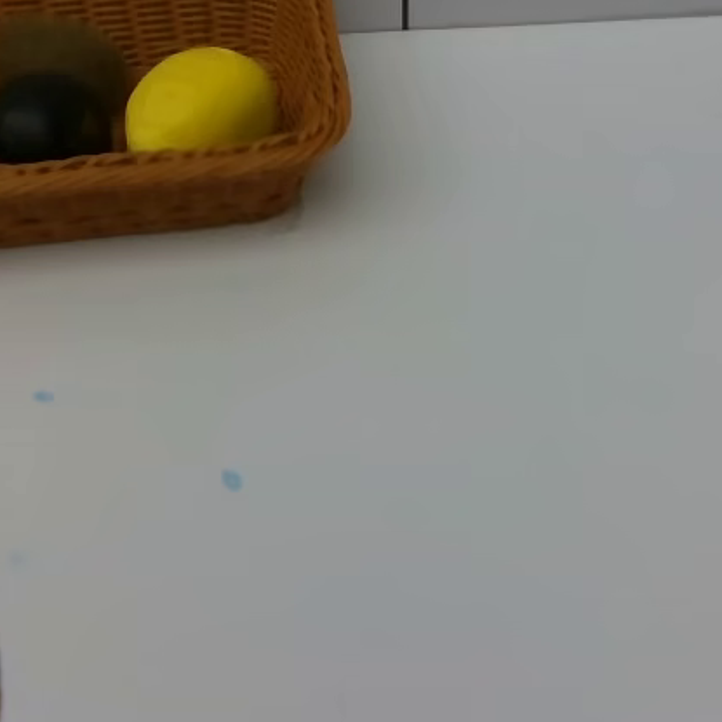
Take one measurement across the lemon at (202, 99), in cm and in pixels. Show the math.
Actual span ≈ 7.4 cm
Edge pixels: (129, 99), (275, 99)
Span in pixels = 275 - 129 = 146 px
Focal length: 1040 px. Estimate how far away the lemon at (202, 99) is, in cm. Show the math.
Distance from the camera = focal length * actual span / span in pixels = 1040 * 7.4 / 146 = 52.7 cm
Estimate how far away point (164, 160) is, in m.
0.489
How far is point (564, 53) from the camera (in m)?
0.655
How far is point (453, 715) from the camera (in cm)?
37.8
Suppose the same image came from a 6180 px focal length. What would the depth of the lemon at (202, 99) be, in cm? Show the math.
Distance from the camera = focal length * actual span / span in pixels = 6180 * 7.4 / 146 = 313.2 cm
